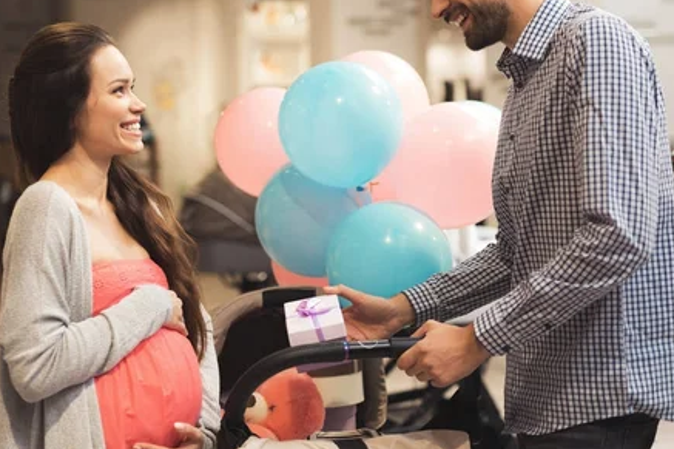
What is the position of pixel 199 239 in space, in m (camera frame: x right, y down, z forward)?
(-0.86, 0.10, 7.21)

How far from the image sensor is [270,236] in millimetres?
3263

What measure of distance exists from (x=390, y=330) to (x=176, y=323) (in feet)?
1.32

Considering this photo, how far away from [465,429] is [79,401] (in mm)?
671

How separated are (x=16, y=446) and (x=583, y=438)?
915mm

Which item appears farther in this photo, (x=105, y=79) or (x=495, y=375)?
(x=495, y=375)

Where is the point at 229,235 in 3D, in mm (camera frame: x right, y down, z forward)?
(-666, 67, 7130)

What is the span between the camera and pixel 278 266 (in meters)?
3.58

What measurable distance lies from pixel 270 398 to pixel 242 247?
448cm

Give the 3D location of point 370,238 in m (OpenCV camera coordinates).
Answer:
(0.09, 0.03, 2.94)

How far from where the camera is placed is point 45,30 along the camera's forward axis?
2056 mm

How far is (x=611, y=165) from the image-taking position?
66.3 inches

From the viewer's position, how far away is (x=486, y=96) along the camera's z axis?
7712mm

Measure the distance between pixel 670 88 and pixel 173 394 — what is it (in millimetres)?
5179

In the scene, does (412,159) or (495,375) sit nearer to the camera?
(412,159)

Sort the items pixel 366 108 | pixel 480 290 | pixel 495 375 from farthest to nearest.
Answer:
pixel 495 375
pixel 366 108
pixel 480 290

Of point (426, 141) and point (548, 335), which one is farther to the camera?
point (426, 141)

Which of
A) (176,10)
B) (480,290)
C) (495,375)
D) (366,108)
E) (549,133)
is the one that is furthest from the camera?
(176,10)

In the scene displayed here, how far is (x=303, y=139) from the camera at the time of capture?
304 cm

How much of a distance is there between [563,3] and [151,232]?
33.1 inches

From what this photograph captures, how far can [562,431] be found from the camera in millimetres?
1809

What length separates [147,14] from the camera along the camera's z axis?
15.0 metres

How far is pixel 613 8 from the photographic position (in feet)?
21.3
